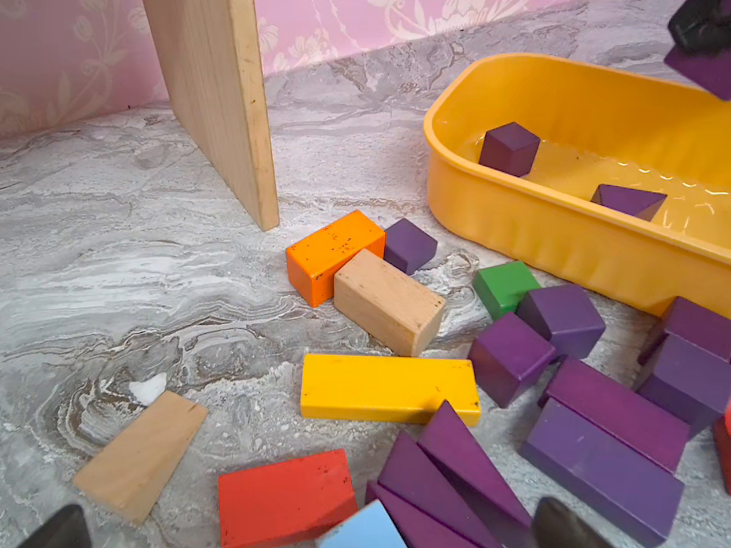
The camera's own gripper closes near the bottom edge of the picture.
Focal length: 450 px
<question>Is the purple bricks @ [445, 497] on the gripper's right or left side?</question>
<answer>right</answer>
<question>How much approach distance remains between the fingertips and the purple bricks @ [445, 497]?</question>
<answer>2.4 inches</answer>
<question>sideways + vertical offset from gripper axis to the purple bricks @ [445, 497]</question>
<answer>right 2.2 inches and down 2.9 inches</answer>
